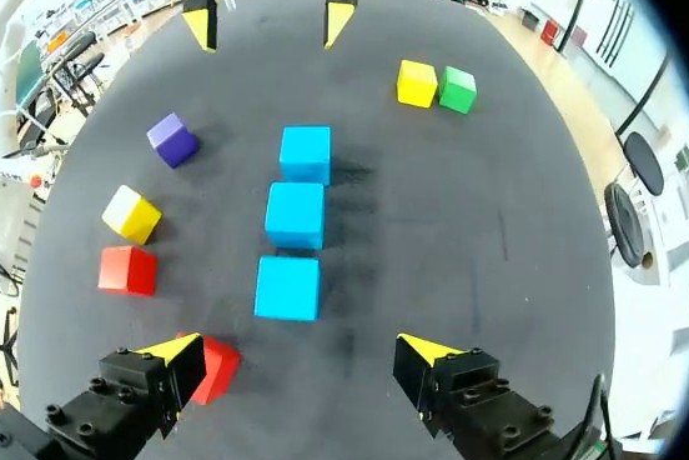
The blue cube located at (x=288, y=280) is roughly 3.1 cm across.
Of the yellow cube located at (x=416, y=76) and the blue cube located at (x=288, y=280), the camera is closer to the blue cube.
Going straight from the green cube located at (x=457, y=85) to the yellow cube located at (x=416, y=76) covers 4.0 cm.
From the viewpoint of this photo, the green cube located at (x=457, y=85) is 17.0 cm away.
